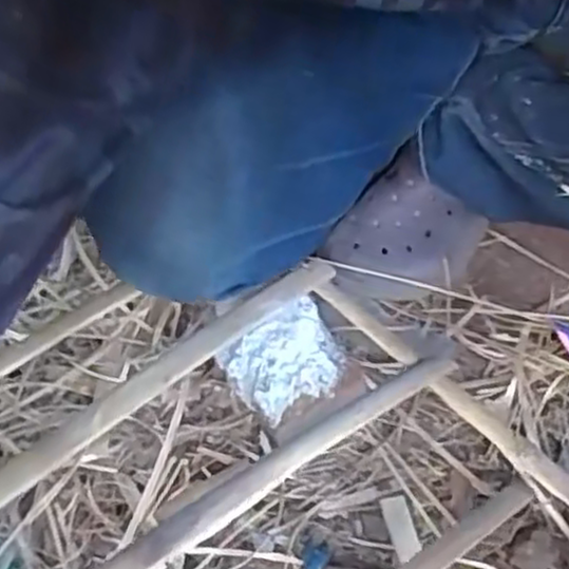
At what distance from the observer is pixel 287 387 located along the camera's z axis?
0.578 meters

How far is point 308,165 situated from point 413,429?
0.804 feet

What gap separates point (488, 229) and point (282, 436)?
30.3cm

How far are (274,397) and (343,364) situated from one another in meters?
0.066

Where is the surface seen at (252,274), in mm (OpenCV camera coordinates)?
(-19, -6, 486)

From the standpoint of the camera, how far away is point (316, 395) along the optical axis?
58.9cm

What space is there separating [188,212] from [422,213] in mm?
321

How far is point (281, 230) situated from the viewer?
1.569 feet

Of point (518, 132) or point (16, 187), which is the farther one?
point (518, 132)

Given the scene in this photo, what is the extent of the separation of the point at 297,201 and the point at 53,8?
0.279 meters

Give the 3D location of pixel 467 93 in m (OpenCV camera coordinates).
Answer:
(0.152, -0.159, 0.657)

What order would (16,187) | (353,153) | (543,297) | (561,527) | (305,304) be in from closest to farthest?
(16,187), (353,153), (561,527), (305,304), (543,297)

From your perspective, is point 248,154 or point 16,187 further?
point 248,154

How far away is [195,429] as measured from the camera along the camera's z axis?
62.7 cm

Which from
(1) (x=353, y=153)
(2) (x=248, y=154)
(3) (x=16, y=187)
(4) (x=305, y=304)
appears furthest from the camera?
(4) (x=305, y=304)

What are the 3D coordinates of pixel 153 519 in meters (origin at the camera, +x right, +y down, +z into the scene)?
(-0.091, 0.164, 0.552)

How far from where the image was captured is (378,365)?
2.113ft

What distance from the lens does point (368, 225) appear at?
2.260ft

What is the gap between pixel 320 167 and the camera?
1.591ft

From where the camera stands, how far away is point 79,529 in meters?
0.551

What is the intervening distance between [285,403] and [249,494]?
13.1cm

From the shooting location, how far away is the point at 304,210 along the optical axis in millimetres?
486

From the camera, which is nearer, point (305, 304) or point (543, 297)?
point (305, 304)
